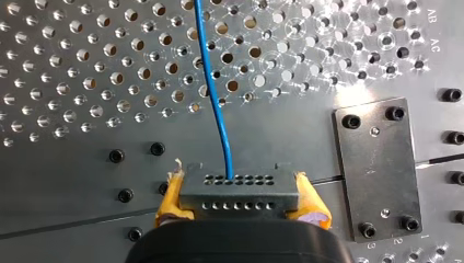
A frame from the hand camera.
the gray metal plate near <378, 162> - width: 5 centimeters.
